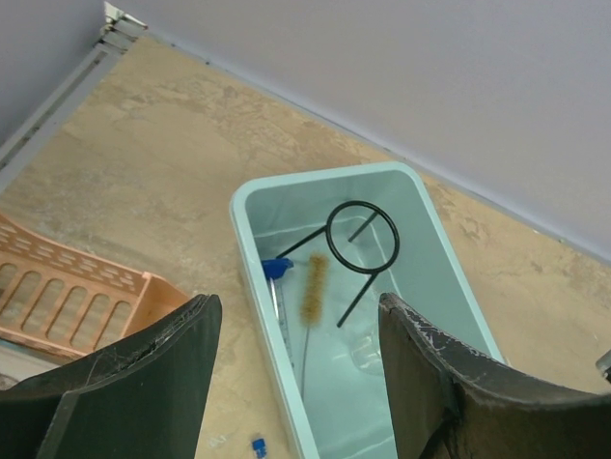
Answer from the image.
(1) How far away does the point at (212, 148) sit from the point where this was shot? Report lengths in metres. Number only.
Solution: 0.568
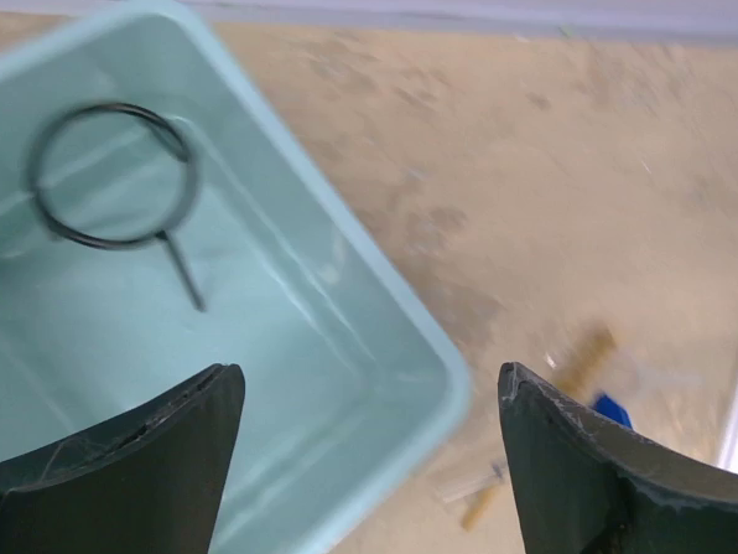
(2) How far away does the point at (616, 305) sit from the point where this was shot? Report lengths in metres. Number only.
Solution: 0.498
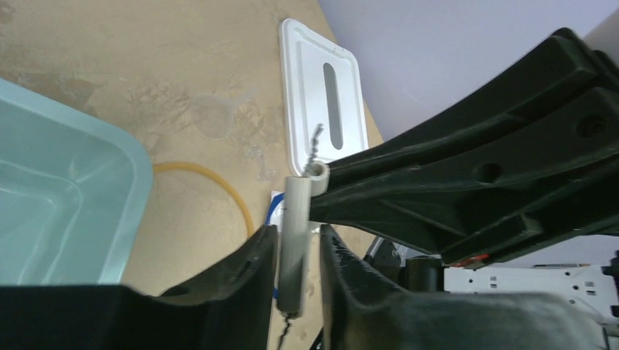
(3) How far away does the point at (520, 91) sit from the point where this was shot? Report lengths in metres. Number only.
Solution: 0.119
